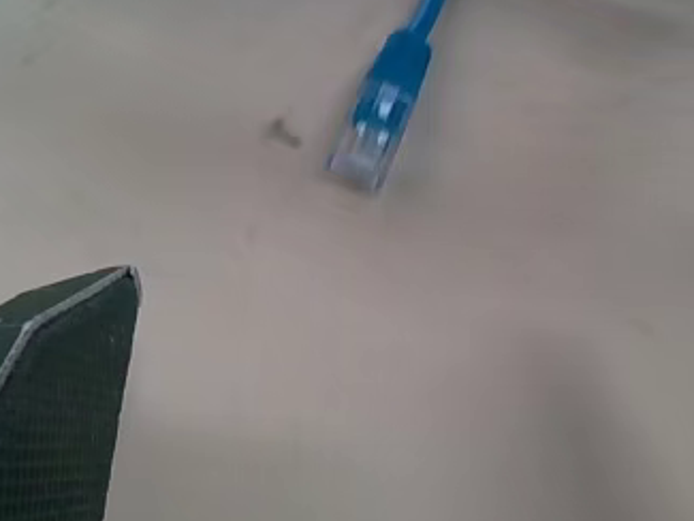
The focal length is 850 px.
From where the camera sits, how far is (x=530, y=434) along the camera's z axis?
0.114m

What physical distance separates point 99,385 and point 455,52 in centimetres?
10.6

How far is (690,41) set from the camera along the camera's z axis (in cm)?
16.9

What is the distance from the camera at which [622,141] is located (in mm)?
150

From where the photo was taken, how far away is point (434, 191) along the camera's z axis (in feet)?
0.470

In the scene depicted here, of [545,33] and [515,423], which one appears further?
[545,33]

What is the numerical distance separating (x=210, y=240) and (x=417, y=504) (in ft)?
0.176

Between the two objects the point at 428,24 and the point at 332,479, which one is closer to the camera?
the point at 332,479

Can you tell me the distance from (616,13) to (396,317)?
0.298 feet

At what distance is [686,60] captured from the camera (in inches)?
6.52

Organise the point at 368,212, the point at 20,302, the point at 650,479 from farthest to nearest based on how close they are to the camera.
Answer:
1. the point at 368,212
2. the point at 650,479
3. the point at 20,302

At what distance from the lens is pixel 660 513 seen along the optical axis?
4.15 inches

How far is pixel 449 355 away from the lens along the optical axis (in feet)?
0.400

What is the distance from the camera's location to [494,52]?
6.51 inches

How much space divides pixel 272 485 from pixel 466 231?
53 mm

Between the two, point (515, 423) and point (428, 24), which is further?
point (428, 24)

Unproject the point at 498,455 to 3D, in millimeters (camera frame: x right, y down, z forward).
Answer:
(20, 26, 112)

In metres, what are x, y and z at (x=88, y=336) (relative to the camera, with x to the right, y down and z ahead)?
(-0.025, 0.007, 0.084)

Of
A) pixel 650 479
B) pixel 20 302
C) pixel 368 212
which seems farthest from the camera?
pixel 368 212

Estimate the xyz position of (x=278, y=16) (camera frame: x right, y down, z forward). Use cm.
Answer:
(-1.4, -5.0, 17.1)

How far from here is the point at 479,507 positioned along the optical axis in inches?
4.24

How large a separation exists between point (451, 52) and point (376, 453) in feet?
0.284

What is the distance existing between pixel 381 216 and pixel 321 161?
0.053 feet
